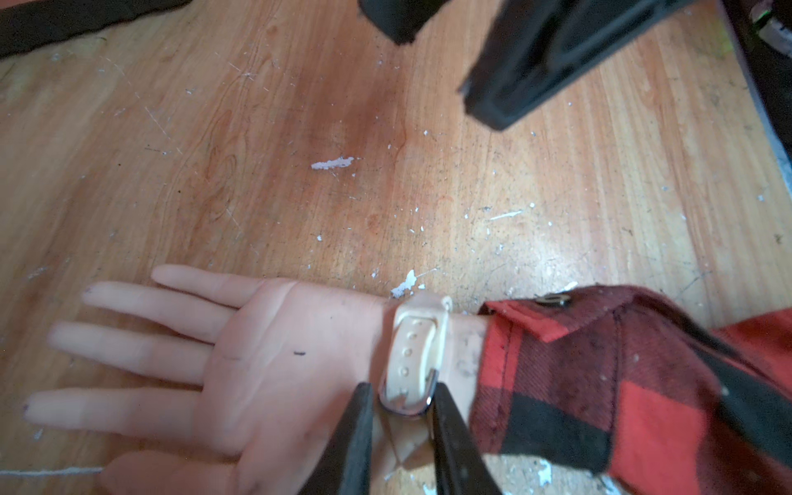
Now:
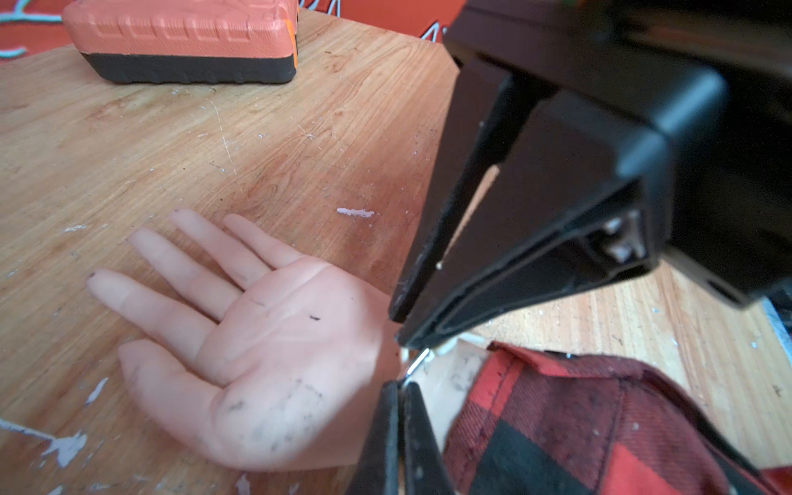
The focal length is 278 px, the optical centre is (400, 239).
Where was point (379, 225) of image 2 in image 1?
[363, 172]
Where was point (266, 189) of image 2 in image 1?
[224, 164]
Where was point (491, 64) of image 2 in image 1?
moved
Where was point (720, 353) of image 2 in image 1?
[727, 216]
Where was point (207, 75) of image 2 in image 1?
[83, 20]
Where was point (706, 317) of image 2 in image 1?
[715, 181]
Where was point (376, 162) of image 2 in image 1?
[338, 90]
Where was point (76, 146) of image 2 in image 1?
out of view
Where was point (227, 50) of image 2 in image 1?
out of view
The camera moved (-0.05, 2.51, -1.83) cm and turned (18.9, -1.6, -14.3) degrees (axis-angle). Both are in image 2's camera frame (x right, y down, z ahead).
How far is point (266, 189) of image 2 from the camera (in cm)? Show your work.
Same point in image 1: (224, 164)
Lens distortion: small
Corrected for the turn = (224, 164) rotated by (-18.9, 1.6, 14.3) degrees = (255, 220)
Disparity in y = 220 − 189 = 31 px
Pixels from centre = 220 − 239 = -19 px
Depth = (focal length × move down − pixels from centre × move ahead) / disparity = (278 × 2.51 − (-19) × (-1.83)) / 31 = (697.78 − 34.77) / 31 = 663.01 / 31 = 21.4 cm
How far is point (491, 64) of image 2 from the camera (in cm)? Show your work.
Same point in image 1: it moved, so can't triangulate
Estimated depth ≈ 7.9 cm
